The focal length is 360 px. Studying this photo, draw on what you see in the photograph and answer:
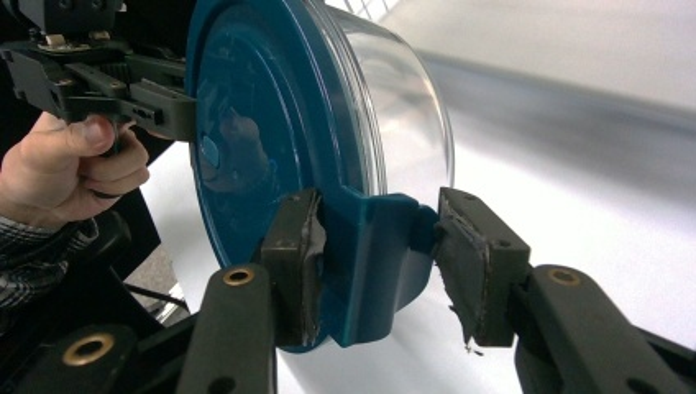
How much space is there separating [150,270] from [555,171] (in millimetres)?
1543

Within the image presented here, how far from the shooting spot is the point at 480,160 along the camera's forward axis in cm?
25.0

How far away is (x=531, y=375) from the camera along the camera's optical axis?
67mm

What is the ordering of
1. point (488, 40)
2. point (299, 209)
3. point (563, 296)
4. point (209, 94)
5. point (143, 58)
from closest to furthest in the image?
point (563, 296), point (299, 209), point (209, 94), point (143, 58), point (488, 40)

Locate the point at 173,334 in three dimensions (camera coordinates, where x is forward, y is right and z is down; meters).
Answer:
(0.062, -0.031, 0.024)

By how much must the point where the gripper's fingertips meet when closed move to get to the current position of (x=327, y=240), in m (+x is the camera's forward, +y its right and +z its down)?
(-0.015, -0.014, 0.005)

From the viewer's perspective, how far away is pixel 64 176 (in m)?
0.234

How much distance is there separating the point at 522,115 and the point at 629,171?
0.252 ft

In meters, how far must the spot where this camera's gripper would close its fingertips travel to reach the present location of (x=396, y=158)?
0.021

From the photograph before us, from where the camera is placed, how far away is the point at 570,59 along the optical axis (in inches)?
9.51

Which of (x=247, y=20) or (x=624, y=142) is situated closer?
(x=247, y=20)

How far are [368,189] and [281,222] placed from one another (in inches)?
1.04

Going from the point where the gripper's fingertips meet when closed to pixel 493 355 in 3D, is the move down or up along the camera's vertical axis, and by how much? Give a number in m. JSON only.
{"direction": "down", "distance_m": 0.075}

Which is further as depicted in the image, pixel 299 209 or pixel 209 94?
pixel 209 94

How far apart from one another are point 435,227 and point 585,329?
47 mm

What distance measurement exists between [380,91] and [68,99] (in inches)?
6.55

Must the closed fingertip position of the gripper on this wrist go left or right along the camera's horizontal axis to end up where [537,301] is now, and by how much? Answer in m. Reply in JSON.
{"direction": "right", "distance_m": 0.026}

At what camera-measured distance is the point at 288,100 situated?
0.342 ft

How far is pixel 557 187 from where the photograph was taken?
21.3 centimetres

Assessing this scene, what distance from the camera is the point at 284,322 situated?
0.073 m

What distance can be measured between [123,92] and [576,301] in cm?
21.6

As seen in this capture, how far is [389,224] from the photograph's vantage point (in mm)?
91

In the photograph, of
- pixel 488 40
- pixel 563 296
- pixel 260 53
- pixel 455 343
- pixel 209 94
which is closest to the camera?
pixel 563 296

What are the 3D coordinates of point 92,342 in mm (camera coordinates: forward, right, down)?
(54, -39, 22)

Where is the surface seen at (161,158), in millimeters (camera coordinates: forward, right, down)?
(482, -252, -52)

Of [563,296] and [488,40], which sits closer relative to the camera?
[563,296]

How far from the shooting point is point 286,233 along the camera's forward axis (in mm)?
75
